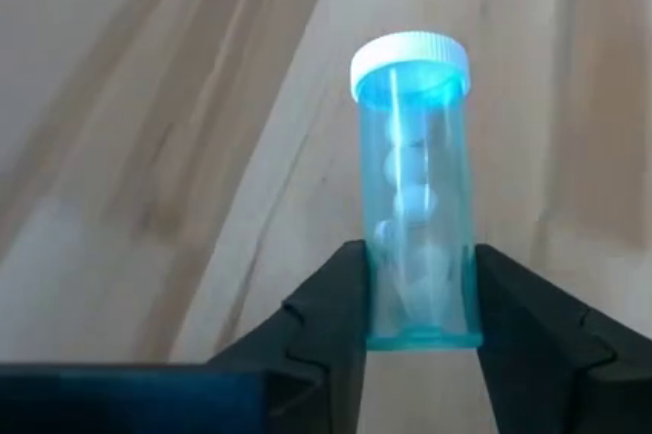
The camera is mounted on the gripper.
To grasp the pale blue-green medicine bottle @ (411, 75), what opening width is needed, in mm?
That'd be about 22mm.

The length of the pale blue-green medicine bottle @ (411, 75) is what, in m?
It comes to about 0.061m.

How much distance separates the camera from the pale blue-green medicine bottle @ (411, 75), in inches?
The depth is 3.9in.

